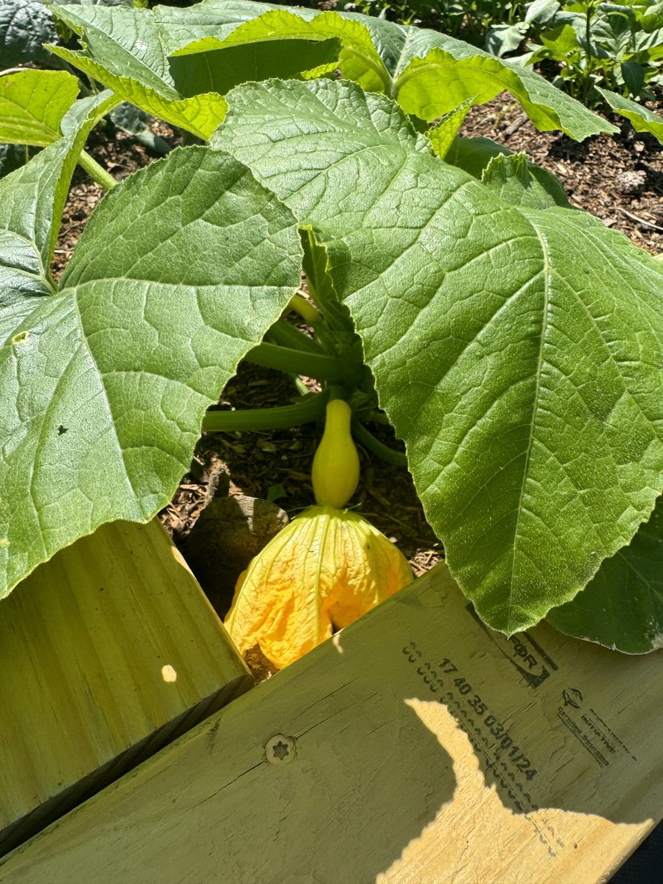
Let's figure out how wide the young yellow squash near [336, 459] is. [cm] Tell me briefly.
I'd say 2.8 centimeters.
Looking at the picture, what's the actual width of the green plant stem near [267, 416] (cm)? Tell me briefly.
Roughly 1.3 centimeters.
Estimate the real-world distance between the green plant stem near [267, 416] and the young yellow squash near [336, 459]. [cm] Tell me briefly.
Looks like 6.4 centimeters.
